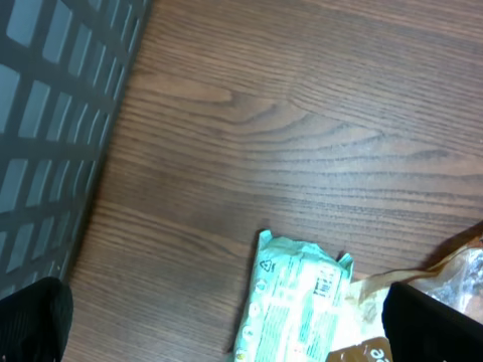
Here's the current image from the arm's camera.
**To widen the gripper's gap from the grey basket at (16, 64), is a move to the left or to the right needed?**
right

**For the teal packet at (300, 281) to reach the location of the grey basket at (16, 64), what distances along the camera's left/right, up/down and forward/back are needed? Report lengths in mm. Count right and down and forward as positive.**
(-145, -126, -126)

